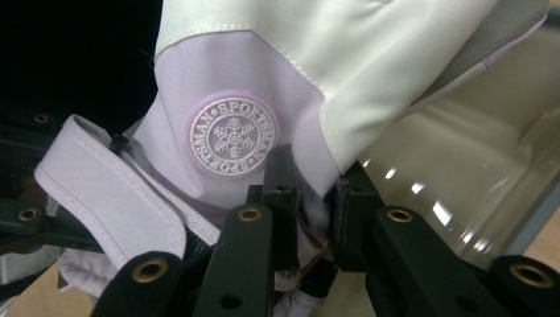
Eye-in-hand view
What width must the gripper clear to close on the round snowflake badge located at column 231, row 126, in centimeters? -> 2.6 cm
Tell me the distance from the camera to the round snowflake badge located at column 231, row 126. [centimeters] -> 9.0 cm
